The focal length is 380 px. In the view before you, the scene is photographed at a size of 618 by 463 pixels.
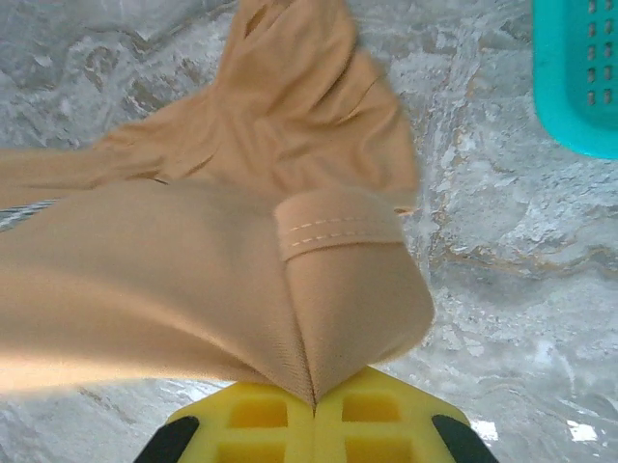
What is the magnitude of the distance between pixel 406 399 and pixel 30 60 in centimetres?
58.3

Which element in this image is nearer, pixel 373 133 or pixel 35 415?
pixel 373 133

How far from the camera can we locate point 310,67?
0.322 metres

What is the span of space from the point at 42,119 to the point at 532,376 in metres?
0.573

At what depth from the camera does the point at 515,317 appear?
0.276 m

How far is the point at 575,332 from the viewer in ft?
0.860

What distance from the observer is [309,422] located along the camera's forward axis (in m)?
0.062

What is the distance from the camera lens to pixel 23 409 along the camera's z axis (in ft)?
1.590

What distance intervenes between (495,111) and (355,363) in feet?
0.852

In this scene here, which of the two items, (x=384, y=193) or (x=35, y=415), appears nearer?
(x=384, y=193)

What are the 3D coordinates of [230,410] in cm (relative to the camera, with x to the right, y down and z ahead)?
(-1.4, 3.2, 6.8)

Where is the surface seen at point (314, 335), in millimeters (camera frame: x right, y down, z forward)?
(1, 22, 82)

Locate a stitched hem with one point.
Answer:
(338,231)

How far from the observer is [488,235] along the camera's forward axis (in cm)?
28.1

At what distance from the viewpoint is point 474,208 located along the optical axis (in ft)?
0.930

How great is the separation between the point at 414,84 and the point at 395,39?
41mm

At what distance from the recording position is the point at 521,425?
276 mm

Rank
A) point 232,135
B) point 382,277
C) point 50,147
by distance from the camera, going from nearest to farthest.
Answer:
point 382,277, point 232,135, point 50,147
